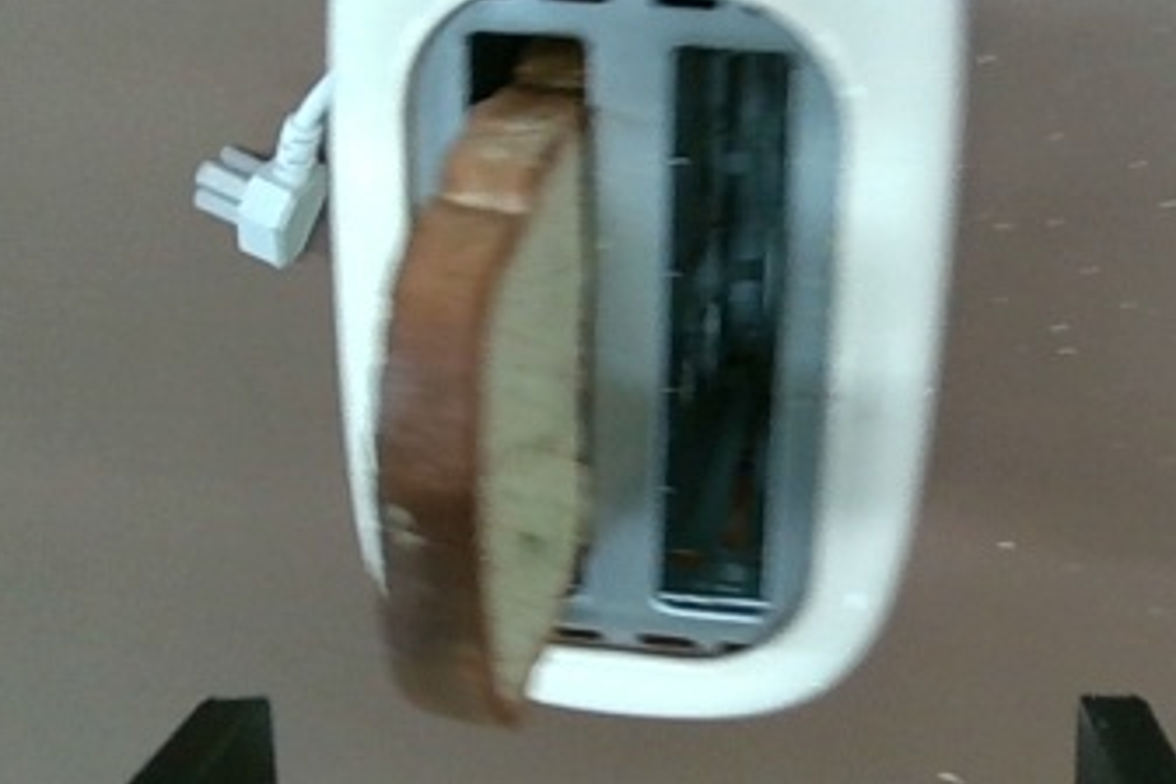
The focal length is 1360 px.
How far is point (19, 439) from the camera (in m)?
0.50
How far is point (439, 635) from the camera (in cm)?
22.4
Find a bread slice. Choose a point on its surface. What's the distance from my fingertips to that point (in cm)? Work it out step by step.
Where the fingertips would meet: at (682, 723), depth ≈ 16.4 cm
Bread slice: at (481, 439), depth ≈ 21.6 cm
Ahead = object depth - fingertip depth = 21.6 - 16.4 = 5.2 cm
Right of the fingertips ≈ -3.5 cm
Down from the fingertips ≈ -2.6 cm
Distance = √(ahead² + right² + down²) = √(5.2² + (-3.5)² + (-2.6)²) = 6.8 cm
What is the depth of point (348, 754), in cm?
52.8
